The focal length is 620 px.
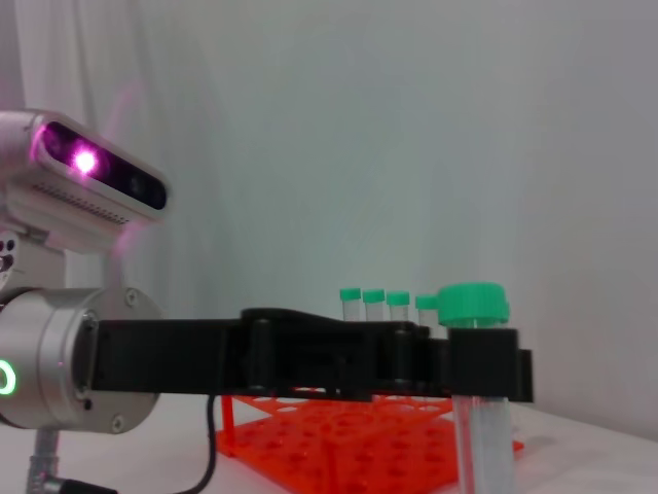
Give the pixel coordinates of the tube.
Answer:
(480, 437)

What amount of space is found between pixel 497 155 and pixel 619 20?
0.156 m

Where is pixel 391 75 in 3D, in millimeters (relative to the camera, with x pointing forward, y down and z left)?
(691, -191, -61)

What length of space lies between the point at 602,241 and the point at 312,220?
365 mm

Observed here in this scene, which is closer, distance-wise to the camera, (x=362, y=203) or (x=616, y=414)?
(x=616, y=414)

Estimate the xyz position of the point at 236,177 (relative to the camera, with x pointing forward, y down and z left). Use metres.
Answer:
(0.891, -0.102, 0.142)

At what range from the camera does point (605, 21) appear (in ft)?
1.721

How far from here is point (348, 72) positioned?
0.735m

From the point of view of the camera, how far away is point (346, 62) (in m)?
0.735

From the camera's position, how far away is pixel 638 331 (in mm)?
532

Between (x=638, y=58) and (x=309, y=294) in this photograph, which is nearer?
(x=638, y=58)

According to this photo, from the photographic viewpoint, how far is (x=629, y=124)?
51.8 cm

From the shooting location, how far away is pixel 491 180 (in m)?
0.619

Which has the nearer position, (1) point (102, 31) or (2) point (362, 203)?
(2) point (362, 203)

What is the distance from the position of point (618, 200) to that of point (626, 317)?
0.101 m

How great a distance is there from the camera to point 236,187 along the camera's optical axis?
893mm

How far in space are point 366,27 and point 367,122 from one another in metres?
0.106

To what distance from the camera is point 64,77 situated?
1017 millimetres
